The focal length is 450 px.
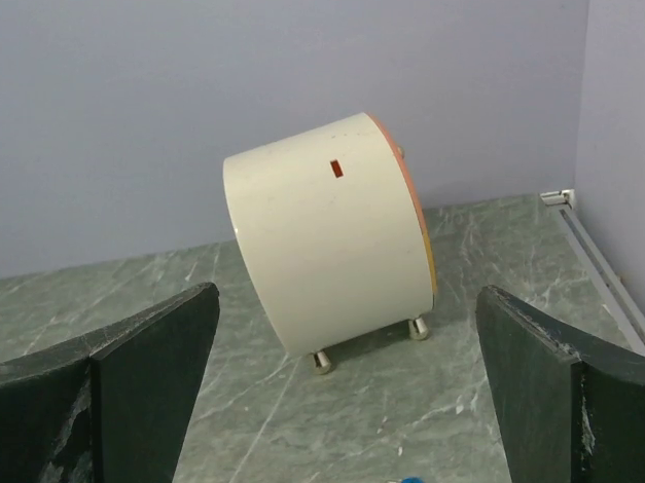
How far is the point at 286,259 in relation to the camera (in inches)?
16.20

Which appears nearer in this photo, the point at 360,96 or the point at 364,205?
the point at 364,205

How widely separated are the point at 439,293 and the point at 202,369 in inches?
19.39

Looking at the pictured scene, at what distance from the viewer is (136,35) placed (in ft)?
2.123

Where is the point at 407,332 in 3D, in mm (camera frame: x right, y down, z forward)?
(107, 114, 552)

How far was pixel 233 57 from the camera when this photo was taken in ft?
2.131

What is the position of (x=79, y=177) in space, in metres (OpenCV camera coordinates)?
(-0.411, -0.110, 0.797)

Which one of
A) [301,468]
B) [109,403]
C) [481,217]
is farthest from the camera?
[481,217]

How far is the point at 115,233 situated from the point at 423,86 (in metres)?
0.607

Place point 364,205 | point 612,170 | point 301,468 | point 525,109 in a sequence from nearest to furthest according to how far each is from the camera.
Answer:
point 364,205 → point 301,468 → point 612,170 → point 525,109

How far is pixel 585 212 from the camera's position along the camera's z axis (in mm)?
670

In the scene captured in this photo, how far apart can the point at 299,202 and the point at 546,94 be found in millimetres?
452

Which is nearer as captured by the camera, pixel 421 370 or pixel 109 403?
pixel 109 403

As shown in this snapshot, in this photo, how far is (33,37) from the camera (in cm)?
66.5

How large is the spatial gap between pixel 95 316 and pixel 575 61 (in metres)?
0.829

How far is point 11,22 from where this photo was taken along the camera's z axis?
657 mm

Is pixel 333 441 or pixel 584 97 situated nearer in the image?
pixel 333 441

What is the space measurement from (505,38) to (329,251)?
42.1cm

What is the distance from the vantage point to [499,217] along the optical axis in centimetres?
69.0

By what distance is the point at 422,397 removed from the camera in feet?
1.562

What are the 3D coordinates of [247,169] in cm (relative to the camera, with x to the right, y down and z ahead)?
(-7.3, -7.2, 45.0)

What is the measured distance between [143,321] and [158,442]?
3.0 centimetres

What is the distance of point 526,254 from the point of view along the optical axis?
0.608 meters
